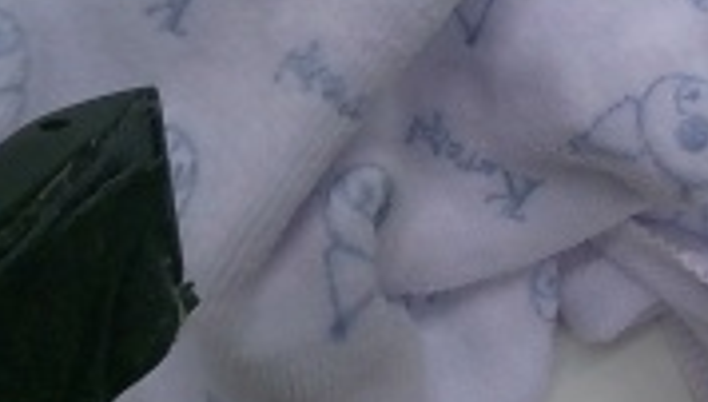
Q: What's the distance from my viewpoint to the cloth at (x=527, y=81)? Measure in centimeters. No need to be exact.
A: 14 centimetres
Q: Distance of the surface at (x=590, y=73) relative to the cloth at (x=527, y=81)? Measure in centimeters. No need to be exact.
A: 1 centimetre
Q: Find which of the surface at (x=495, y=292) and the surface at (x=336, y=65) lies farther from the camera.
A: the surface at (x=495, y=292)
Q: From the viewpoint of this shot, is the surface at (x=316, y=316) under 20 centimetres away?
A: yep
